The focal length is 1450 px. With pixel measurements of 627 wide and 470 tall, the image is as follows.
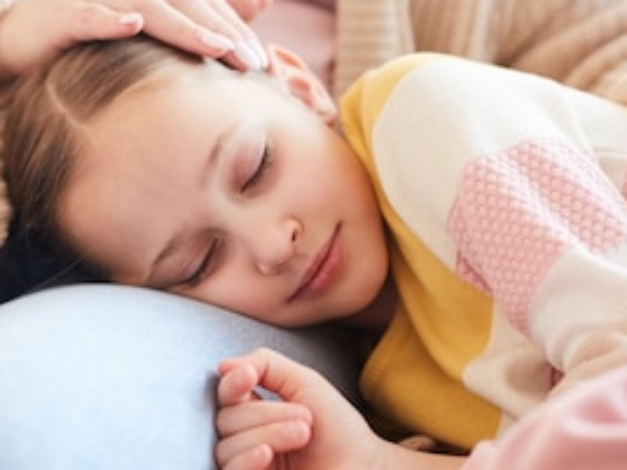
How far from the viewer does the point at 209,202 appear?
1.06 metres

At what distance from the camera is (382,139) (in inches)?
42.0

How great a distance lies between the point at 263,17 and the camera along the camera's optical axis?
1339mm

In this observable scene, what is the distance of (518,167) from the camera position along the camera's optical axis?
39.0 inches

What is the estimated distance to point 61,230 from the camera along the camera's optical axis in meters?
1.12

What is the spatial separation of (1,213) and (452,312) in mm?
350

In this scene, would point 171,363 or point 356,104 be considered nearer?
point 171,363

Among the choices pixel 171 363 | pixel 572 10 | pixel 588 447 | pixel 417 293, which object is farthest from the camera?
pixel 572 10

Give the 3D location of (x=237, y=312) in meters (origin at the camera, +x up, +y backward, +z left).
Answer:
(-0.06, -1.09, 0.06)

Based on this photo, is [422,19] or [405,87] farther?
[422,19]

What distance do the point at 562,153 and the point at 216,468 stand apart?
1.05 ft

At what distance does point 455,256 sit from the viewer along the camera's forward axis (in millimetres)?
1032

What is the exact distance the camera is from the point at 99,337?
929 mm

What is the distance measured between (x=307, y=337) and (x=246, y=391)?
19cm

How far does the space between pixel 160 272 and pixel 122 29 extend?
0.61ft

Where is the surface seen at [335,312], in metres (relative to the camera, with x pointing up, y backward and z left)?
(-0.06, -1.11, -0.02)

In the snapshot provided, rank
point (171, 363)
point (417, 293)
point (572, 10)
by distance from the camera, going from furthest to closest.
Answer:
point (572, 10) → point (417, 293) → point (171, 363)

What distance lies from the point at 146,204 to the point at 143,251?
0.04 m

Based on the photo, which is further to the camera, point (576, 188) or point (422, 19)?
point (422, 19)

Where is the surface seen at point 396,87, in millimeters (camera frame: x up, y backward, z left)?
(109, -1069, -61)

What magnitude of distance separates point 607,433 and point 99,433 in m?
0.30

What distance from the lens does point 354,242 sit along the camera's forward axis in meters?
1.09

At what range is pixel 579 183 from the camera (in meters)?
0.98
